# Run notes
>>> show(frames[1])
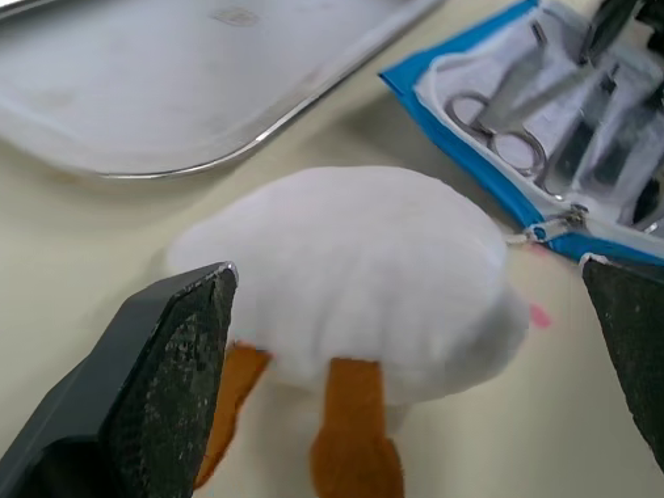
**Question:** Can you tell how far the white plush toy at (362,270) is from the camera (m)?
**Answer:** 0.119

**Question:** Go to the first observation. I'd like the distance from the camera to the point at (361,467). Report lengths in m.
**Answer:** 0.105

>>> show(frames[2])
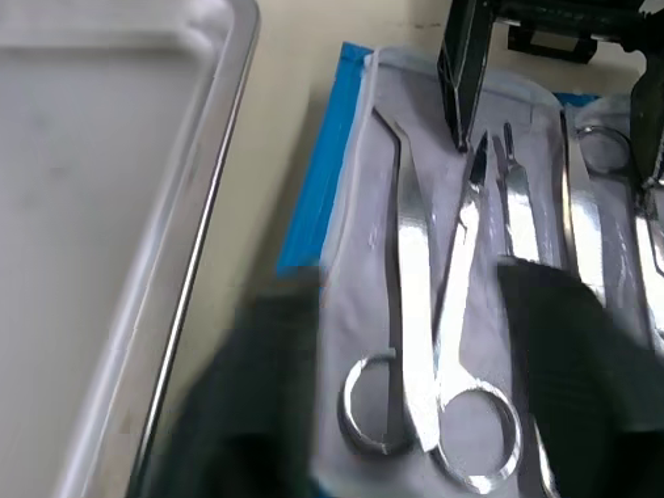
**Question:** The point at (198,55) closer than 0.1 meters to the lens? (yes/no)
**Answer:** No

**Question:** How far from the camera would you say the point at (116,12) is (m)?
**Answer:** 0.248

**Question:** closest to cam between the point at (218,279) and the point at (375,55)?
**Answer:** point at (218,279)

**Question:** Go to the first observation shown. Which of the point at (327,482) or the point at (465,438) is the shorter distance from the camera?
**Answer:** point at (327,482)

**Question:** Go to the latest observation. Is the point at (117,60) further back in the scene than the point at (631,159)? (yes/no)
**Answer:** Yes

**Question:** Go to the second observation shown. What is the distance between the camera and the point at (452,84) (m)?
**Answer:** 0.175

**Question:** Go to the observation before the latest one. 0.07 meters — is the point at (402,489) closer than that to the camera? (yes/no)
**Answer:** No

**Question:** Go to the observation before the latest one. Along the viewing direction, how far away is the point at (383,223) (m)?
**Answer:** 0.129

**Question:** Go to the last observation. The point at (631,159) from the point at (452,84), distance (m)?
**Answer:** 0.070

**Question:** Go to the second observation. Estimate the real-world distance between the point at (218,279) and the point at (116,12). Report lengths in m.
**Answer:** 0.163

